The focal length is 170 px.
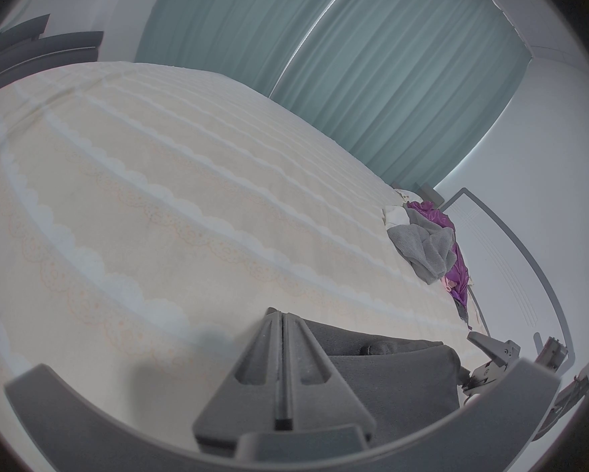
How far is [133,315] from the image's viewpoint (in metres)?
0.064

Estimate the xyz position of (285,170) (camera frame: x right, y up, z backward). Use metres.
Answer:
(-0.014, 0.107, -0.271)

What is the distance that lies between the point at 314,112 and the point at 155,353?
1.538 m

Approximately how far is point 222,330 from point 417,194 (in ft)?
6.343

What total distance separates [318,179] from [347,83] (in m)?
1.270

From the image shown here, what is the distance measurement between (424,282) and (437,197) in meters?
1.440

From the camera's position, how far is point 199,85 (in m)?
0.375

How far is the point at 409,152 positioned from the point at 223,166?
1.667 m

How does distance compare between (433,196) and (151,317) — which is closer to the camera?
(151,317)

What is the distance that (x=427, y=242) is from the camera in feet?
1.097

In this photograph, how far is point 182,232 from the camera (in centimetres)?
10.9

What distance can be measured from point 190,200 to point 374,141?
1.555 metres

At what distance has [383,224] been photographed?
1.305 feet

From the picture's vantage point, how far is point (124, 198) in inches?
3.64

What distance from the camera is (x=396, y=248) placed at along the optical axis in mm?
347

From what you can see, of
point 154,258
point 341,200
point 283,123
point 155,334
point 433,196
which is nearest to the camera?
point 155,334

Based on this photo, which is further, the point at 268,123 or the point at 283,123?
the point at 283,123

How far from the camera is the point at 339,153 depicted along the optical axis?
29.91 inches

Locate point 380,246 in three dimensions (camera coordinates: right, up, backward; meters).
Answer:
(0.158, -0.019, -0.300)

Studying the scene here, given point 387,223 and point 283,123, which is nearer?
point 387,223

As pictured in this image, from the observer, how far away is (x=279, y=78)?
1024 mm

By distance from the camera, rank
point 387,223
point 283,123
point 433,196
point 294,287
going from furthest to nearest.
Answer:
1. point 433,196
2. point 283,123
3. point 387,223
4. point 294,287

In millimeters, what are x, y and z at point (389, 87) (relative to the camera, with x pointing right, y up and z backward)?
(737, 1108, -955)
